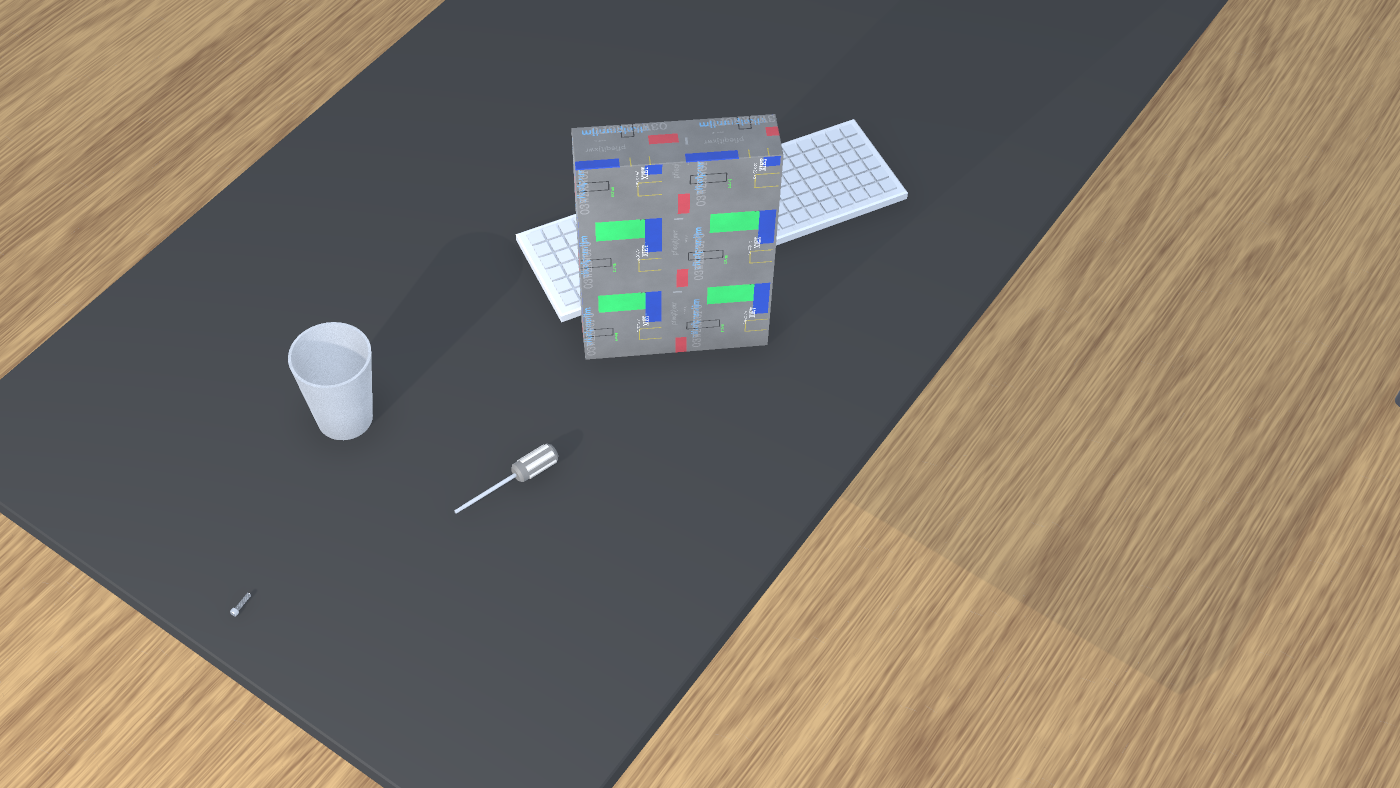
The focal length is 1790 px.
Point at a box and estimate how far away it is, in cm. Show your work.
Location: (676, 233)
Edges: (577, 243), (776, 230)
Size in the image = √((776 - 577)² + (243 - 230)²) = 199 px
True size ≈ 20.0 cm
Distance = focal length × true size / size in the image = 1790 × 20.0 / 199 = 179.9 cm
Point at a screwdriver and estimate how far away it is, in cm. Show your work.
Location: (524, 469)
Edges: (455, 512), (555, 450)
Size in the image = √((555 - 455)² + (512 - 450)²) = 118 px
True size ≈ 12.0 cm
Distance = focal length × true size / size in the image = 1790 × 12.0 / 118 = 182.0 cm
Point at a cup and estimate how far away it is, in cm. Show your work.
Location: (332, 365)
Edges: (329, 322), (331, 437)
Size in the image = √((331 - 329)² + (437 - 322)²) = 115 px
True size ≈ 11.9 cm
Distance = focal length × true size / size in the image = 1790 × 11.9 / 115 = 185.2 cm
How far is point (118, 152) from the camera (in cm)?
304.7
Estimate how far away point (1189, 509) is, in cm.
266.9
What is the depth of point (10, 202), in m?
2.975
